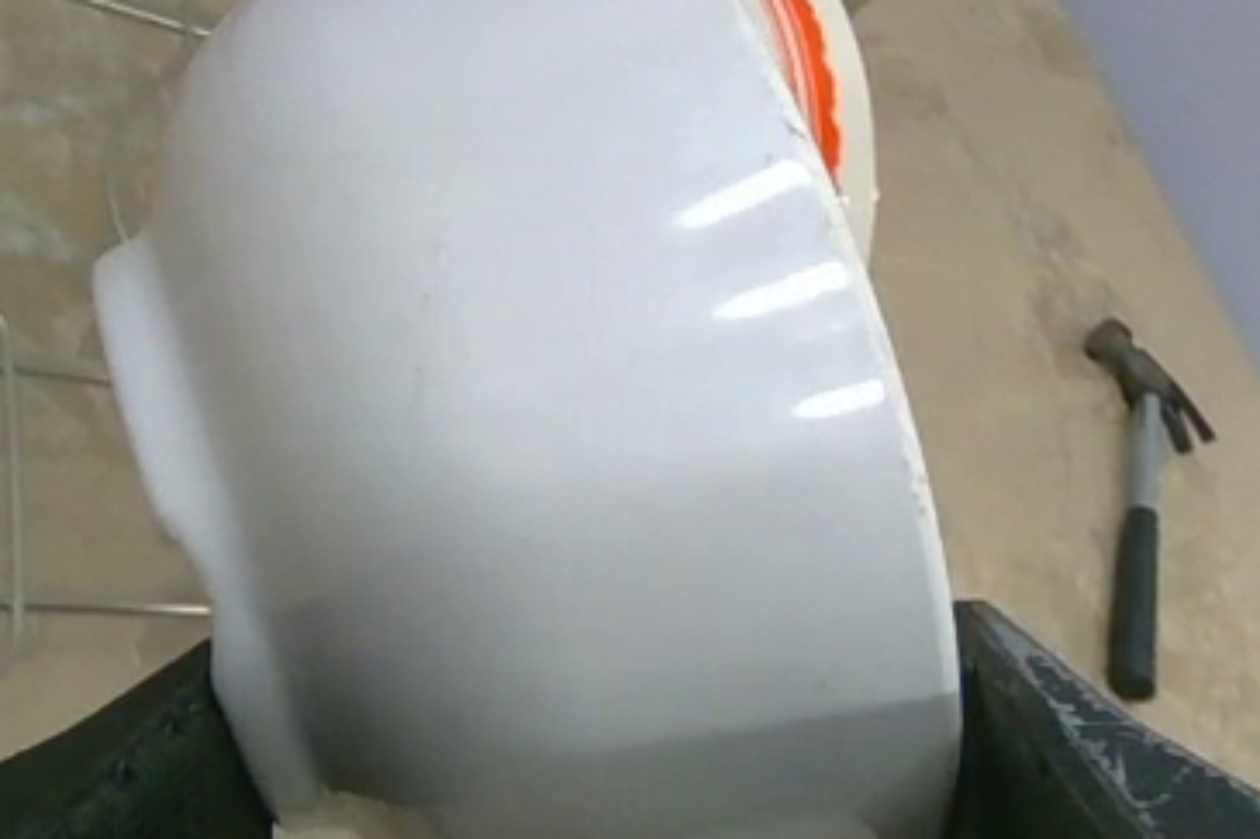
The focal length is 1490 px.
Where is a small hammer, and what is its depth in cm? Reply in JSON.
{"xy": [1165, 422], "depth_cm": 60.6}
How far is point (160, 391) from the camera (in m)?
0.113
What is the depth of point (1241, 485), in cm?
64.5
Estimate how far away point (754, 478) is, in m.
0.104
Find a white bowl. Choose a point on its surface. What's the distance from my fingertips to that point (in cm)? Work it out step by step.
Where the fingertips would meet: pixel (628, 638), depth ≈ 14.8 cm
White bowl: pixel (516, 398), depth ≈ 10.2 cm
Ahead = object depth − fingertip depth = 10.2 − 14.8 = -4.6 cm
Right of the fingertips ≈ -0.5 cm
Down from the fingertips ≈ -2.4 cm
Total distance = √(ahead² + right² + down²) = √((-4.6)² + (-0.5)² + (-2.4)²) = 5.2 cm
